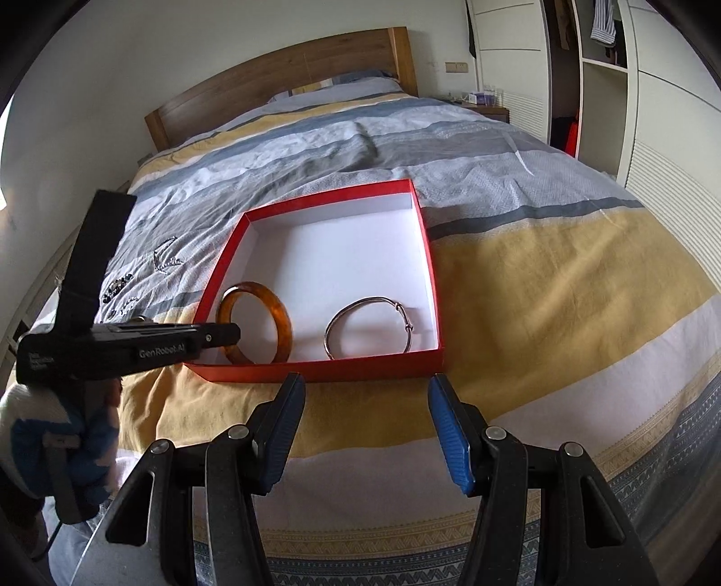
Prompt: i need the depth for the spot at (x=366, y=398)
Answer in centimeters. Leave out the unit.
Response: 17.7

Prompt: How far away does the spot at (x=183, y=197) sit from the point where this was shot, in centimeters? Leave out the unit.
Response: 61.5

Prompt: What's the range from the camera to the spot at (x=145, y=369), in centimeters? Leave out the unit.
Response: 10.4

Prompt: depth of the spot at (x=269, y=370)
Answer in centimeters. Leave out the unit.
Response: 18.0

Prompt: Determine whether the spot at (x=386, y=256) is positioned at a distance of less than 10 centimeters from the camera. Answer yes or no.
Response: No

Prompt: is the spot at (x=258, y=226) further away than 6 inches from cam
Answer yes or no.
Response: Yes

